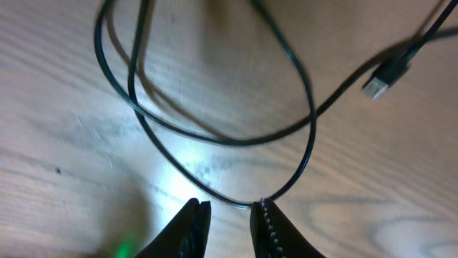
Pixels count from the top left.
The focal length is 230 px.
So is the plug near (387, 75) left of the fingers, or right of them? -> right
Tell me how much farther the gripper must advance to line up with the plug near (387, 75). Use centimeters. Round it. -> 11 centimeters
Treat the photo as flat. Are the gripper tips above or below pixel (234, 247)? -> above
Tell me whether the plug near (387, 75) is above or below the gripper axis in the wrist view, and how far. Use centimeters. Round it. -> up: 3 centimeters
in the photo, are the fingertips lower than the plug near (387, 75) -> yes
